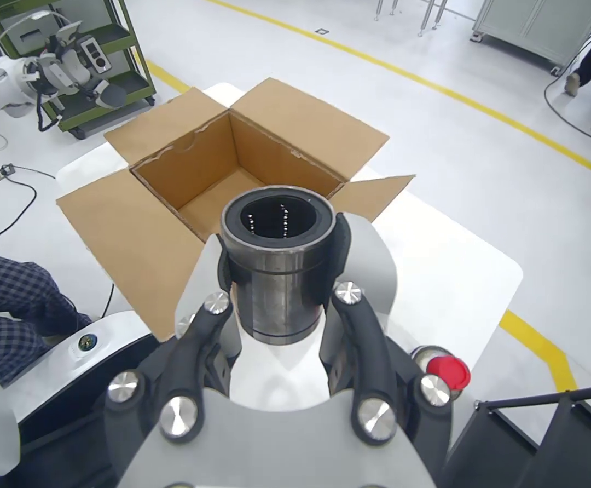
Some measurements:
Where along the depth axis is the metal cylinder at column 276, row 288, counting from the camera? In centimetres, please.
10.8
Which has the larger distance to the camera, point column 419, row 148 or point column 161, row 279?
point column 419, row 148
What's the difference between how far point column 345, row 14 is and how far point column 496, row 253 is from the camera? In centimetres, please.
234.0
